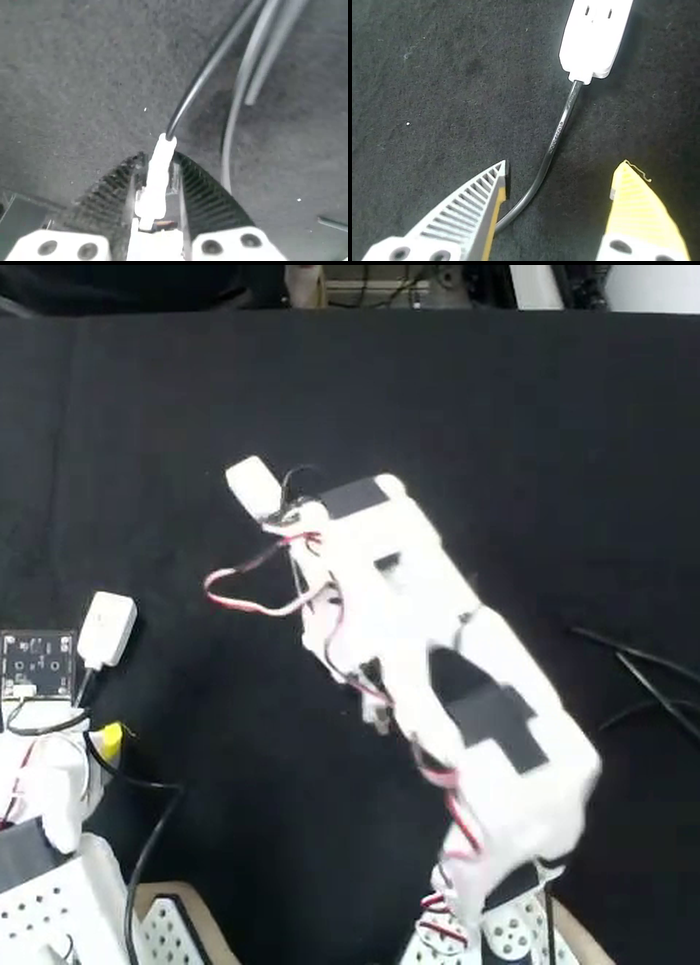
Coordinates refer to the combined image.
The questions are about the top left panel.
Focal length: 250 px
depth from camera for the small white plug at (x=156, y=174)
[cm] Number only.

12.0

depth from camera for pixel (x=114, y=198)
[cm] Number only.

9.5

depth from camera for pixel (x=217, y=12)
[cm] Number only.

9.8

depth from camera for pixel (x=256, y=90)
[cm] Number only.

12.3

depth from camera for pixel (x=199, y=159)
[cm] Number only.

16.7

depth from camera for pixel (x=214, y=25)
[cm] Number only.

10.2

